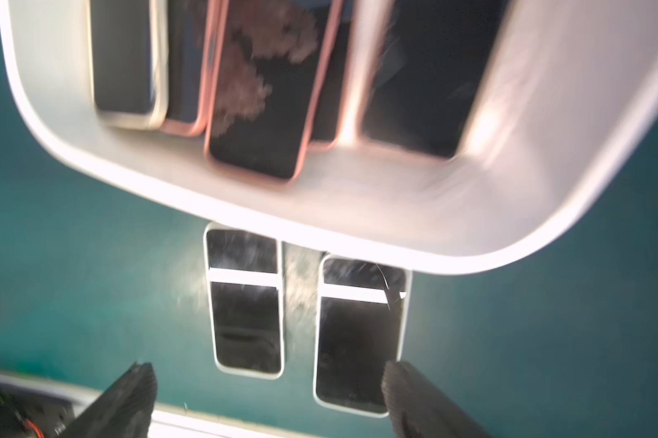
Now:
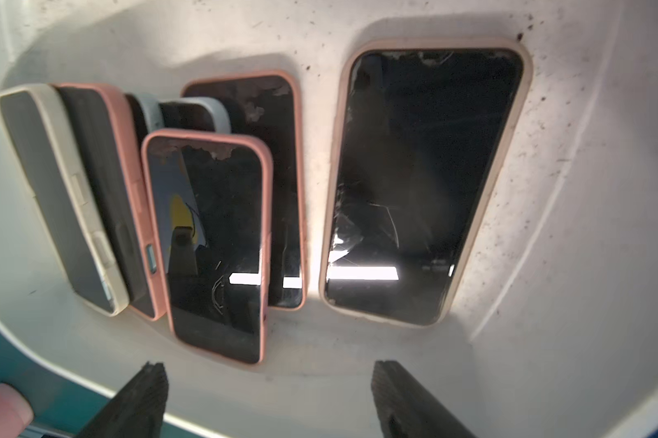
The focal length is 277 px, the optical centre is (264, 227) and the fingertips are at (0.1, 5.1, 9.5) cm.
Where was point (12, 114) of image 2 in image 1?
out of view
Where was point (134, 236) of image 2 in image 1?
[200, 25]
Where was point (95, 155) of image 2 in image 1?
out of view
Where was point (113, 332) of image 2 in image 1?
[136, 149]
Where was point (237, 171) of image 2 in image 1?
out of view
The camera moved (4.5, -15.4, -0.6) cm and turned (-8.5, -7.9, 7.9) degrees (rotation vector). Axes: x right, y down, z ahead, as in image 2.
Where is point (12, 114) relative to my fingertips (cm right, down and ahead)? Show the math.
In image 1: out of view, so can't triangulate
Estimated depth ≈ 17.3 cm
Right of the camera ≈ -15.8 cm
Down from the camera ≈ -6.5 cm
Offset = (right, down, depth) - fingertips = (-15.8, -6.5, 17.3) - (0.1, 5.1, 9.5) = (-15.9, -11.6, 7.8) cm
Is that point where the fingertips would close? no
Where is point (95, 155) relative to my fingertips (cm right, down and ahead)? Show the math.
In image 1: out of view, so can't triangulate
Estimated depth ≈ 16.1 cm
Right of the camera ≈ -9.8 cm
Down from the camera ≈ -3.9 cm
Offset = (right, down, depth) - fingertips = (-9.8, -3.9, 16.1) - (0.1, 5.1, 9.5) = (-9.9, -9.0, 6.6) cm
Is that point where the fingertips would close? no
